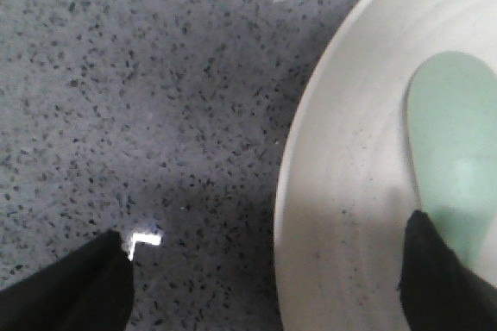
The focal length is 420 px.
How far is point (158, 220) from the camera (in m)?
0.15
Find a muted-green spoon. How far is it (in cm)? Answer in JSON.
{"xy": [459, 118], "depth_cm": 13.8}
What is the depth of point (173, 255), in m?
0.15
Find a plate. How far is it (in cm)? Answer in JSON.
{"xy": [346, 196], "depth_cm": 15.2}
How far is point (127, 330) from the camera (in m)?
0.15
